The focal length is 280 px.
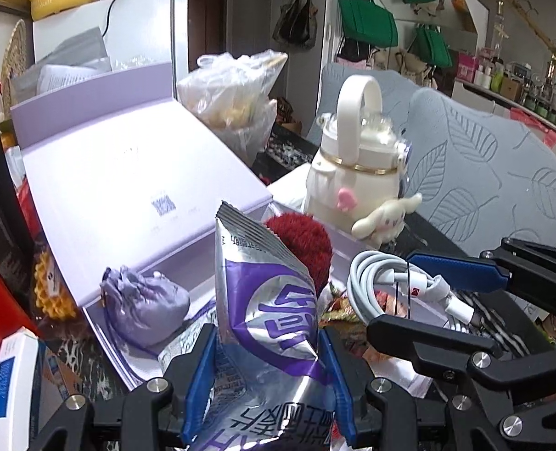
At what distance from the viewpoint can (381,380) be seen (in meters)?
0.074

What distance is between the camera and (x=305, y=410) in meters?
0.065

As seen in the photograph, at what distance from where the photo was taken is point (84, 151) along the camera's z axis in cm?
24.7

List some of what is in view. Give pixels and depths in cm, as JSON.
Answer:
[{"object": "open lilac box", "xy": [138, 187], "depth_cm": 24.8}, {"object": "grey leaf-patterned cushion", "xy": [496, 177], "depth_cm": 39.5}, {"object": "plastic bag", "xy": [230, 90], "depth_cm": 36.5}, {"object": "lilac drawstring pouch", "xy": [147, 305], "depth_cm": 18.1}]

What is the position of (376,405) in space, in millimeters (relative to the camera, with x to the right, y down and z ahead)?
(29, 51, 66)

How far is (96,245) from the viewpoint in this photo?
20.0cm

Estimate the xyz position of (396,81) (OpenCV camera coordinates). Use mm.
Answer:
(359, -446, 722)

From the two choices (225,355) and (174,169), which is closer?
(225,355)

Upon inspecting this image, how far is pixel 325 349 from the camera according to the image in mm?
97

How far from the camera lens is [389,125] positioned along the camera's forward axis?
0.817ft

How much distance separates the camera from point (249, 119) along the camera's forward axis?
43.1cm

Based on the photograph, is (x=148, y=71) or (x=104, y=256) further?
(x=148, y=71)

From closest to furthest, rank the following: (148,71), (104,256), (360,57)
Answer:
1. (104,256)
2. (148,71)
3. (360,57)

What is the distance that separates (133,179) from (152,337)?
15.3cm

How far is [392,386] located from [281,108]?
253.0 cm

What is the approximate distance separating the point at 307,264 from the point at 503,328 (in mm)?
271

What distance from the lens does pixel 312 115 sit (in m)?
2.104

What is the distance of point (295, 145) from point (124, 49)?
62.9 centimetres
